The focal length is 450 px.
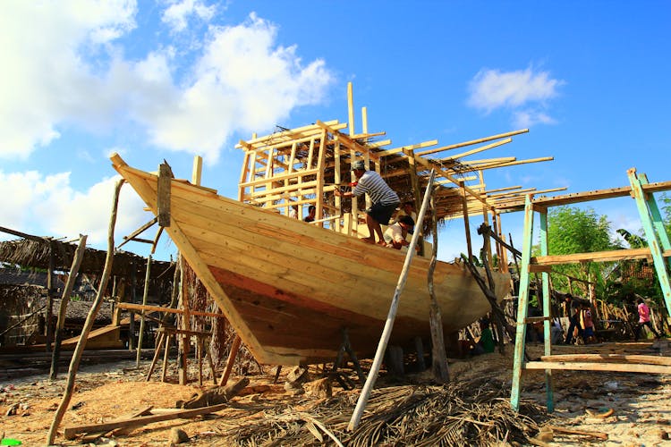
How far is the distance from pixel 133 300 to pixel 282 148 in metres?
7.29

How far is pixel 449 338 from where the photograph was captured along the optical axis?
8.17 metres

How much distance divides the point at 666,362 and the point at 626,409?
95 centimetres

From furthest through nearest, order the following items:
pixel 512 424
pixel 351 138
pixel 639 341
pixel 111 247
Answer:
pixel 639 341, pixel 351 138, pixel 111 247, pixel 512 424

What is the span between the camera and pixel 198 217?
4.91 meters

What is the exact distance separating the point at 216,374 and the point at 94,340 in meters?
5.39

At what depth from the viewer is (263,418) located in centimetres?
434

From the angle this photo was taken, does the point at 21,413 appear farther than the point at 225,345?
No

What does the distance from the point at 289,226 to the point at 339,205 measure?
2.61 m

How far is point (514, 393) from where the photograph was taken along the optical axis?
3.73 m

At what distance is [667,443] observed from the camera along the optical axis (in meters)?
3.10

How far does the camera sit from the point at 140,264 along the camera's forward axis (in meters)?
13.1

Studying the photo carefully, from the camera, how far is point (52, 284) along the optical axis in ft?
31.5

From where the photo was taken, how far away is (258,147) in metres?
8.08

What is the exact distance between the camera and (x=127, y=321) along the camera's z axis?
45.7ft

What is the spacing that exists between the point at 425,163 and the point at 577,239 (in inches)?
754

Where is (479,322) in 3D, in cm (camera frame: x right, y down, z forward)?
(448, 309, 1395)

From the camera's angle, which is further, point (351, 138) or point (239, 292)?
point (351, 138)

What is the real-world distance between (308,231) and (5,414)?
159 inches

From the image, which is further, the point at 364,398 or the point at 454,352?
the point at 454,352

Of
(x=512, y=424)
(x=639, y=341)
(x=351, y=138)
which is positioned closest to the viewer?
(x=512, y=424)

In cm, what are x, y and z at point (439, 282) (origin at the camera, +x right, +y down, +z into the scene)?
(164, 92, 702)

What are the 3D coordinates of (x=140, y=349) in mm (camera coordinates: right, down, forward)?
(-4311, 2772, 9852)
